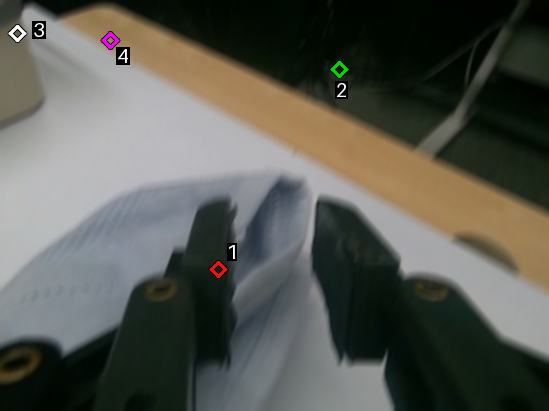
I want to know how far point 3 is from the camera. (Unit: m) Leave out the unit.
0.257
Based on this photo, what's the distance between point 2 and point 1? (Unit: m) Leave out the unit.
1.809
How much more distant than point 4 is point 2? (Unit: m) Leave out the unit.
1.304
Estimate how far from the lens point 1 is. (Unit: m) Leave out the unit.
0.073
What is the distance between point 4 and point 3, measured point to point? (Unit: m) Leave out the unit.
0.192
